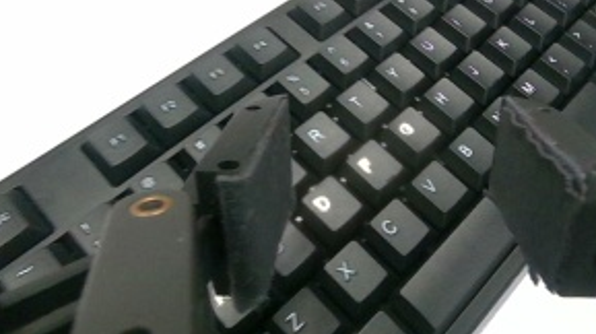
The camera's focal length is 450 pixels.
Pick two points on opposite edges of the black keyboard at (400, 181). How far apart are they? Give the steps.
Real span: about 13.1 cm
Endpoints: (288, 2), (484, 315)
Apparent span = sqrt((484 - 288)^2 + (315 - 2)^2) = 369 px
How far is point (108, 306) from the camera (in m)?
0.057
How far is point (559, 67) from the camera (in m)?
0.168
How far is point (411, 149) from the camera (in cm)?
14.4
